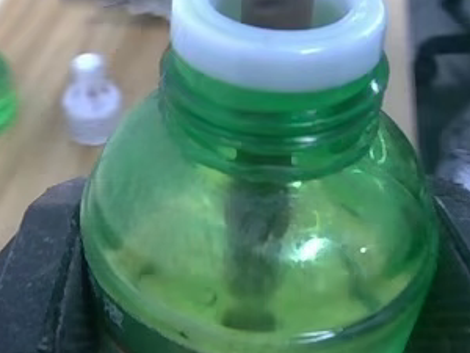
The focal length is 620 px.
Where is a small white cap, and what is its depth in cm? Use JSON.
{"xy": [91, 94], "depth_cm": 27.4}
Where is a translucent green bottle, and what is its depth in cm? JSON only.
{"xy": [254, 273], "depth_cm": 6.3}
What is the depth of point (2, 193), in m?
0.27
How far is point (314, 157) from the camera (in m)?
0.06
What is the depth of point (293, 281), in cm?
6.3
